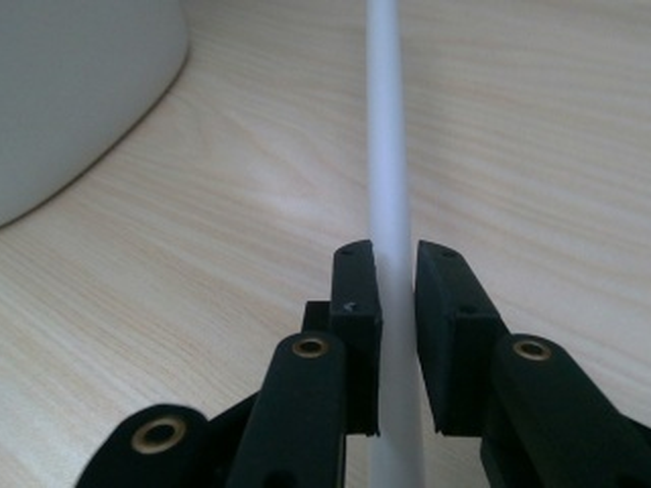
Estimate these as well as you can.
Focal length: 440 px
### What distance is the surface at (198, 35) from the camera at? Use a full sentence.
From the viewpoint of this photo, the surface at (198, 35) is 259 mm away.

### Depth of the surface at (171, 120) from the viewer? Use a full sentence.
In camera coordinates, the surface at (171, 120) has a depth of 221 mm.

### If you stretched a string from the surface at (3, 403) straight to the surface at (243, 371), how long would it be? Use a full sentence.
A straight line from the surface at (3, 403) to the surface at (243, 371) would be 81 mm long.

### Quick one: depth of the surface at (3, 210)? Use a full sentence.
The camera is separated from the surface at (3, 210) by 187 mm.

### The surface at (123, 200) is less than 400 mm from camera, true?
yes

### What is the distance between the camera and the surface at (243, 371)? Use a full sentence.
The distance from the camera to the surface at (243, 371) is 148 mm.

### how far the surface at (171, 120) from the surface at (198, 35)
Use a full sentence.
The segment joining the surface at (171, 120) and the surface at (198, 35) has a length of 72 mm.

